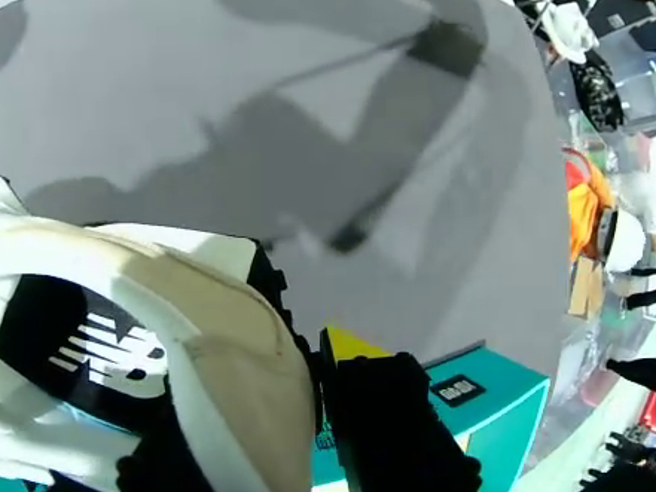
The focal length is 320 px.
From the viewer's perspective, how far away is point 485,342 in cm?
43.5

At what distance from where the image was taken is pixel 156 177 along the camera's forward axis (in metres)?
0.288

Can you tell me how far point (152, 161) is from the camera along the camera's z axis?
0.933 feet

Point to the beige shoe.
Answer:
[100,333]

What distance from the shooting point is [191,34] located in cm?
27.9

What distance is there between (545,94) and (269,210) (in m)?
0.565

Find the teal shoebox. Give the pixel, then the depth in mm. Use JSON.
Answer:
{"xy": [493, 400], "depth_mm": 292}

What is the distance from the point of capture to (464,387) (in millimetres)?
334

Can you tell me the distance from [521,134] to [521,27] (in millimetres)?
264

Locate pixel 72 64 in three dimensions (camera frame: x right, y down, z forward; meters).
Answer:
(-0.309, -0.211, 0.236)

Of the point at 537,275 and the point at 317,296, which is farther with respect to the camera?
the point at 537,275

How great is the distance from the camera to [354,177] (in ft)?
1.148

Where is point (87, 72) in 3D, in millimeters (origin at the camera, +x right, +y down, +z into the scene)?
(-283, -197, 245)

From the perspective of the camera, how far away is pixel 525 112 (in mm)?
433

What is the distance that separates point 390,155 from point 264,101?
0.161m

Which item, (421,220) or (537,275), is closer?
(421,220)

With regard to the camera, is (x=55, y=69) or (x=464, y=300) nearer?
(x=55, y=69)

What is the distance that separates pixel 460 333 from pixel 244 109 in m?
0.409

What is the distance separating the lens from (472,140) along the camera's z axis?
1.304 feet
